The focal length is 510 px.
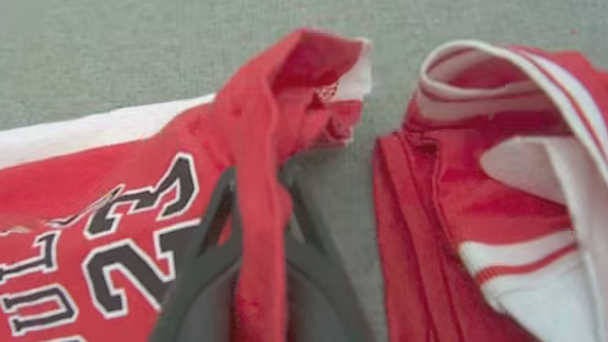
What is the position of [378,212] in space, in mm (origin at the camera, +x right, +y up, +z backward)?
(24, -14, -172)

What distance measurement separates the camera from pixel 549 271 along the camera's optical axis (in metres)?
0.129

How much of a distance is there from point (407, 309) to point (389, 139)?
5.3cm

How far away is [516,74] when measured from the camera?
0.465ft

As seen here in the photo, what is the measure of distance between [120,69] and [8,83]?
56 mm

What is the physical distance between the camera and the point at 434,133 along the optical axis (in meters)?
0.161

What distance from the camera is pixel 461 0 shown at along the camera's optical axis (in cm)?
22.4

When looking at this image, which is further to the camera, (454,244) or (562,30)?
(562,30)

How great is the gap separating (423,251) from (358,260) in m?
0.023

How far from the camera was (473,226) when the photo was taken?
14.3 centimetres

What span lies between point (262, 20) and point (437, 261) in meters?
0.132

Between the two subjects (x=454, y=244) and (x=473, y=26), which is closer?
(x=454, y=244)

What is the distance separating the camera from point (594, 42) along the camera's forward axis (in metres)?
0.207

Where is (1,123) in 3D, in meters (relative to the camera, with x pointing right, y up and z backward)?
(-0.131, 0.020, -0.207)

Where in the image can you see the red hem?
[256,254]

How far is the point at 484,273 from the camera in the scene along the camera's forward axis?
13.3 cm

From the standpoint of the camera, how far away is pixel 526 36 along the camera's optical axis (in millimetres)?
211
